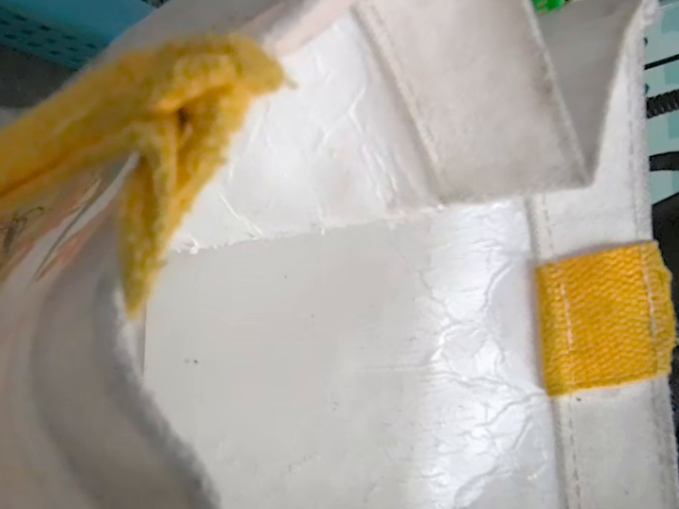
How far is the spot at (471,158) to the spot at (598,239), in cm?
about 8.5 cm

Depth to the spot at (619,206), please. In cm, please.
about 21.7 cm

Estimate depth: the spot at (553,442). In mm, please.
about 224 mm

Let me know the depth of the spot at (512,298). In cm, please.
about 22.2 cm

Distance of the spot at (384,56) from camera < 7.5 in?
yes

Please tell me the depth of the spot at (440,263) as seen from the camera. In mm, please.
about 211 mm

